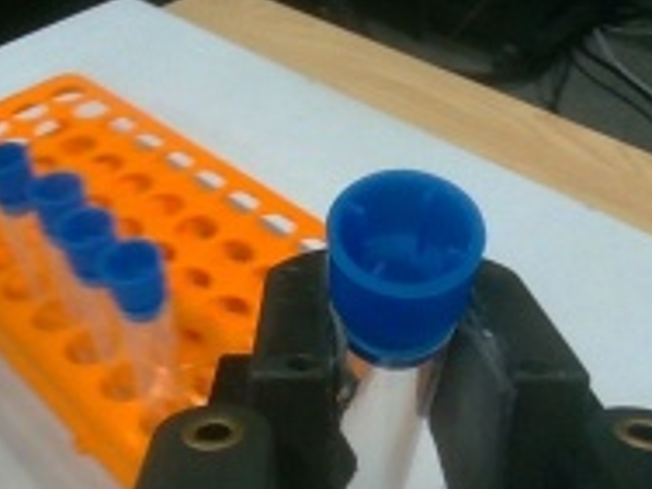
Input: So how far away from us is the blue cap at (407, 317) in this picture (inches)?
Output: From the lens, the blue cap at (407, 317) is about 3.1 in away.
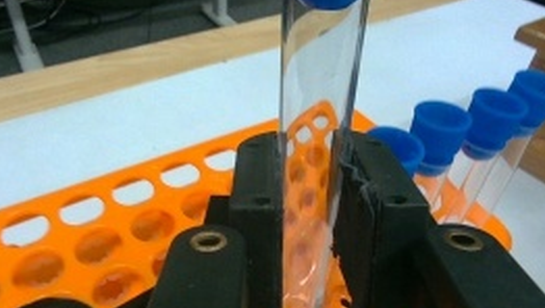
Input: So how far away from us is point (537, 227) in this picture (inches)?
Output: From the lens, point (537, 227) is about 10.4 in away.
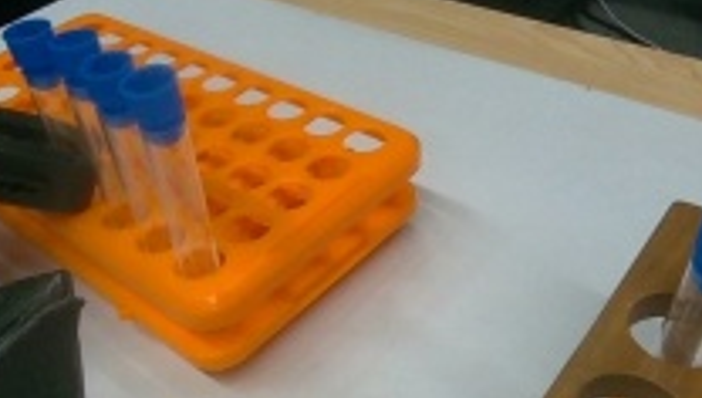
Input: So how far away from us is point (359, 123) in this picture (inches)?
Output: From the lens, point (359, 123) is about 12.4 in away.
